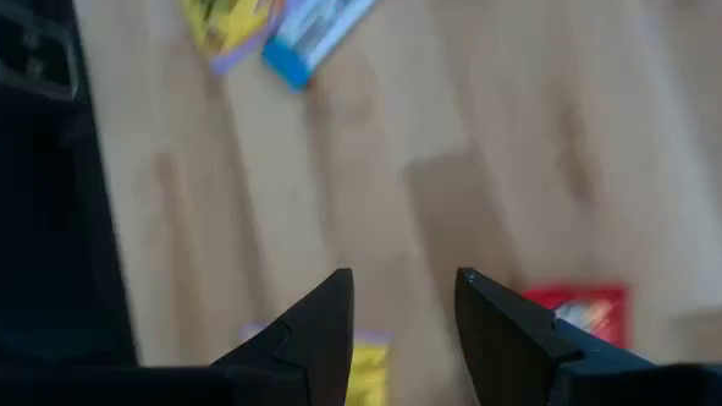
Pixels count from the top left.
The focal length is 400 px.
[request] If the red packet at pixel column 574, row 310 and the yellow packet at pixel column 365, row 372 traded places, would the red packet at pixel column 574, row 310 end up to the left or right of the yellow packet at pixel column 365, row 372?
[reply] left
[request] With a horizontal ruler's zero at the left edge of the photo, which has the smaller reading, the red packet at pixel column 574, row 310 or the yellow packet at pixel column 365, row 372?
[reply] the yellow packet
